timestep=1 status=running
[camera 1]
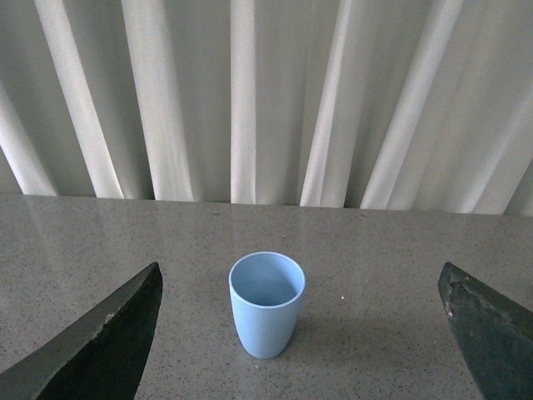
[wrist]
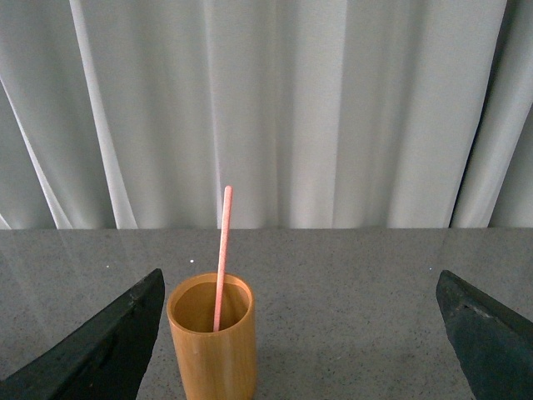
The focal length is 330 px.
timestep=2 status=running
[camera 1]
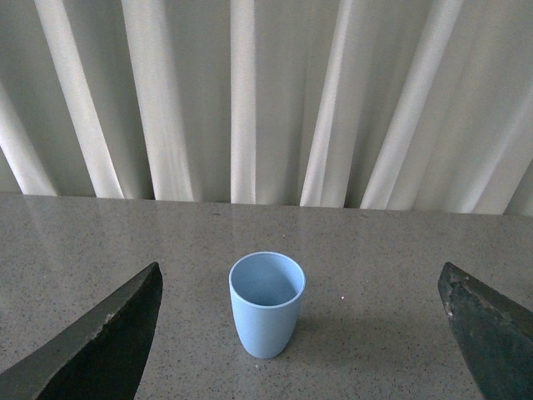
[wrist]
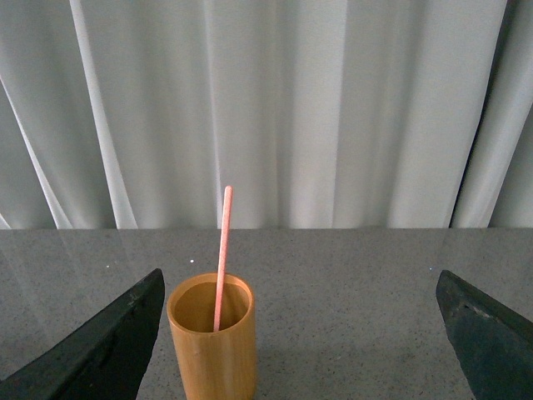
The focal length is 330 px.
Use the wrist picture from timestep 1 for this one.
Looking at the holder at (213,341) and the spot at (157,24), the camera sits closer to the holder at (213,341).
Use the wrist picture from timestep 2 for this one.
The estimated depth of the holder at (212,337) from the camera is 27 cm.
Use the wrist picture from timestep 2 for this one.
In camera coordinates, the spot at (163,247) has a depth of 60 cm.
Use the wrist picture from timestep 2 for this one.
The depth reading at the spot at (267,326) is 44 cm.
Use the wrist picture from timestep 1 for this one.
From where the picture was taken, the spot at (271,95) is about 54 cm away.
